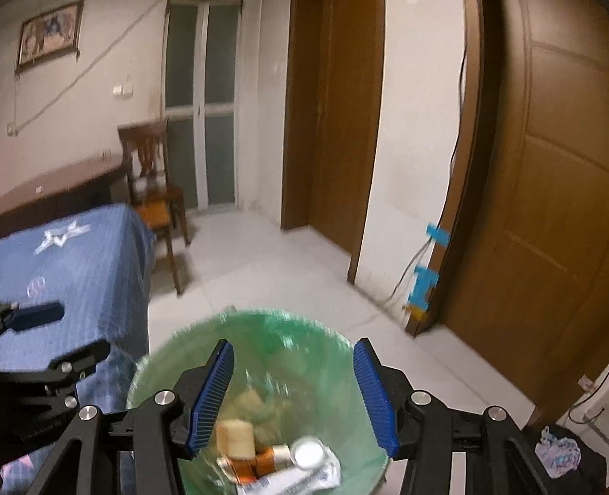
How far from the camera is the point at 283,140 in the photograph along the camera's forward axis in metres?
2.023

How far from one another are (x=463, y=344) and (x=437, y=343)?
163 mm

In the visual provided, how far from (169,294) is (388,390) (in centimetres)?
160.3

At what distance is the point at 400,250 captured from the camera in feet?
4.189

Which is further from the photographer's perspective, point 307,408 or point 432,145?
point 432,145

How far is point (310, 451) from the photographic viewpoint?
24.6 cm

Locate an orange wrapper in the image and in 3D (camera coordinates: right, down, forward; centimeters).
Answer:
[265,456], at (-4.2, 23.0, 23.7)

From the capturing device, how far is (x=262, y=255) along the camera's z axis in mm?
1910

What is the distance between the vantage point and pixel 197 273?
165.9cm

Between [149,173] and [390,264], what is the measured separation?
196.3 centimetres

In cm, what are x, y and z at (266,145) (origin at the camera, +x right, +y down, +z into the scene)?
(-32.4, -90.0, 228.5)

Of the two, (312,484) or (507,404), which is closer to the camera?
(312,484)

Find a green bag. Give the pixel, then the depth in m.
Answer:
(258,340), 0.300 m

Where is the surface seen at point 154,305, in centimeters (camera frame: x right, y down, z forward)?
(-83.9, 30.7, 134.3)

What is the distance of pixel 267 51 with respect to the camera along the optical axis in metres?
1.922

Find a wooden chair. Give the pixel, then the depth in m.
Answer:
(156, 179), 2.041 m

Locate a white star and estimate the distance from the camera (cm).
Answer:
(59,238), 41.0 cm

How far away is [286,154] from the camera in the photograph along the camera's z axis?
2009 mm

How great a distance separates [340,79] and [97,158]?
178.3 centimetres

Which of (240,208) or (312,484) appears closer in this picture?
(312,484)

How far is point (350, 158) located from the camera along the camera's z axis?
5.745ft

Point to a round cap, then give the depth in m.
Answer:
(307, 454), 0.243 m

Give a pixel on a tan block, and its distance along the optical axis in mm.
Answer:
(234, 434), 240 mm
